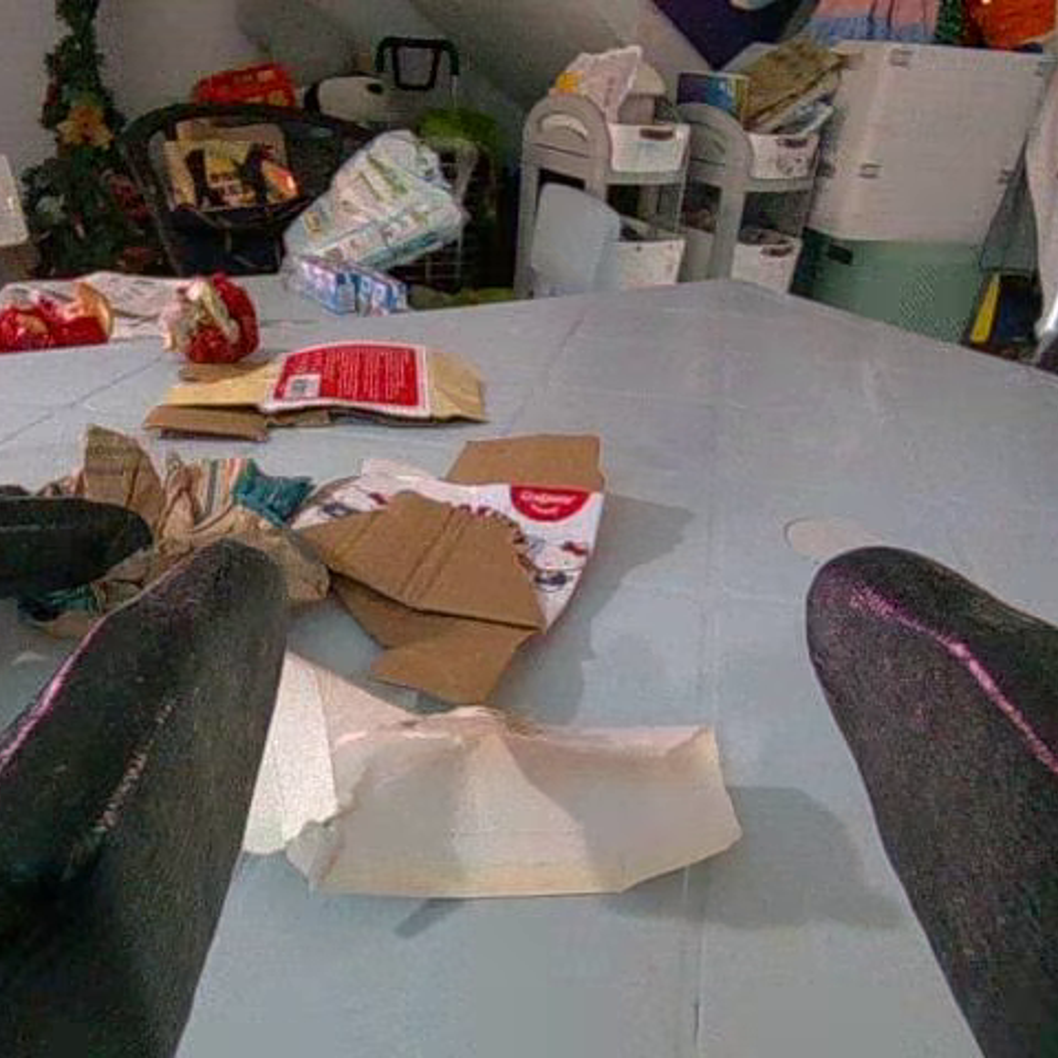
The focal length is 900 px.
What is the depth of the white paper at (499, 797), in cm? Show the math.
True size ≈ 4.6 cm
Opposite edges: (482, 896), (513, 717)
Apparent size = √((513 − 482)² + (896 − 717)²) = 182 px
Distance from the camera = focal length × true size / apparent size = 900 × 4.6 / 182 = 22.7 cm
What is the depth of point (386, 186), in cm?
170.8
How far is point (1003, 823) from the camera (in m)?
0.069
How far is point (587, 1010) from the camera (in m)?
0.196
